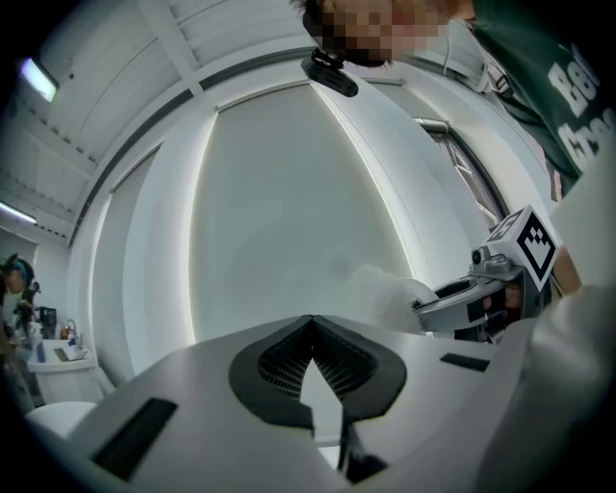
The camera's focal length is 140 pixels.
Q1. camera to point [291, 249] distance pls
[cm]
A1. 43.3 cm.

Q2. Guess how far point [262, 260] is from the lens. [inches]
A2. 17.1 in.

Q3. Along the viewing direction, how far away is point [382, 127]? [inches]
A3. 13.4 in.

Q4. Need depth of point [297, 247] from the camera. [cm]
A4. 43.2 cm.

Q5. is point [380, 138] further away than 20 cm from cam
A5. Yes.

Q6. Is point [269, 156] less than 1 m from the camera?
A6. Yes.

